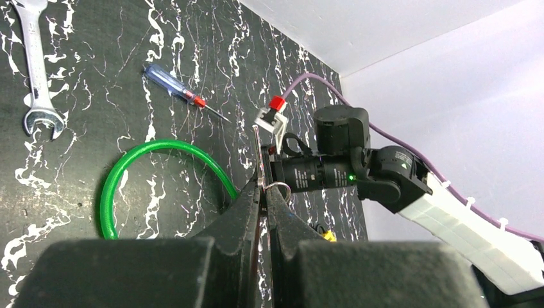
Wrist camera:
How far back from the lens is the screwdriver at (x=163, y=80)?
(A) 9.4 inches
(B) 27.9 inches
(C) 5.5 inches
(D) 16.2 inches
D
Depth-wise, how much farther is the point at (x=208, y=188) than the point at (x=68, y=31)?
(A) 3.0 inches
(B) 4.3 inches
B
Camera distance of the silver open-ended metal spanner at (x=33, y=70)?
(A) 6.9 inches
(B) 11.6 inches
B
